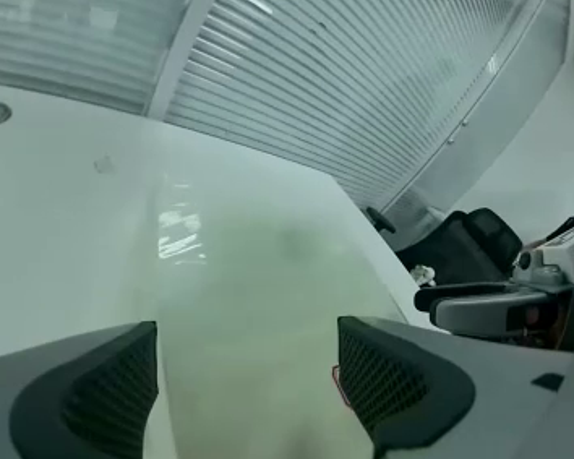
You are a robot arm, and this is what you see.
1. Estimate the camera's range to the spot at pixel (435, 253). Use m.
1.181 m or so.
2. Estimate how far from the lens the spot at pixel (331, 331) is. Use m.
Somewhere near 0.272 m.
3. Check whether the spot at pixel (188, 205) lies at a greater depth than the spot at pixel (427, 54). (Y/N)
N
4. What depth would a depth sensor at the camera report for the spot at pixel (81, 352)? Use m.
Estimated at 0.046 m.
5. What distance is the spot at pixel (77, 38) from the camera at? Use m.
About 0.214 m.
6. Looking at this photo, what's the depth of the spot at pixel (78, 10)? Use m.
I'd say 0.186 m.
